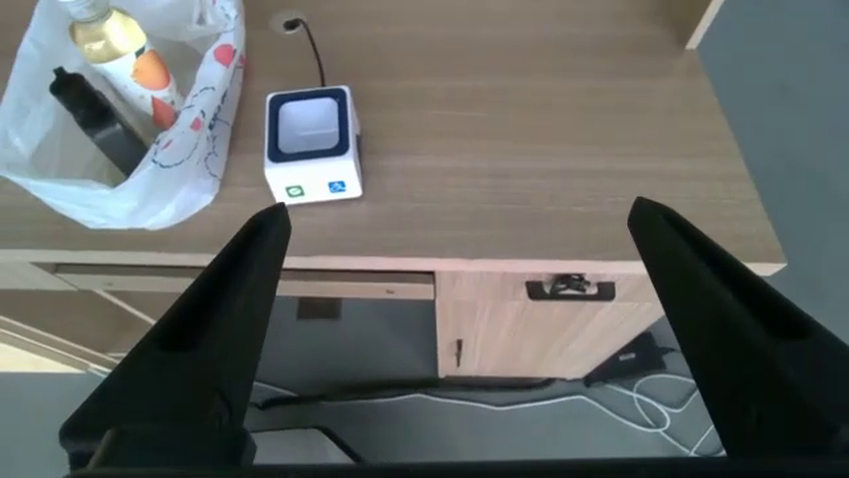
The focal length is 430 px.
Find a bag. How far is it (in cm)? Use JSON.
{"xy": [51, 158], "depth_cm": 44.1}
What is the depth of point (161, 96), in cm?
47.5
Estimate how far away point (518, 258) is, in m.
0.43
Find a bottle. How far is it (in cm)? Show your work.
Pixel: (108, 35)
Edge pixels: (103, 74), (145, 33)
Size in the image = sqrt((145 - 103)**2 + (74 - 33)**2) = 59 px
Physical size ~ 6.0 cm
Depth = focal length * physical size / size in the image = 430 * 6.0 / 59 = 43.7 cm
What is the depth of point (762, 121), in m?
1.52
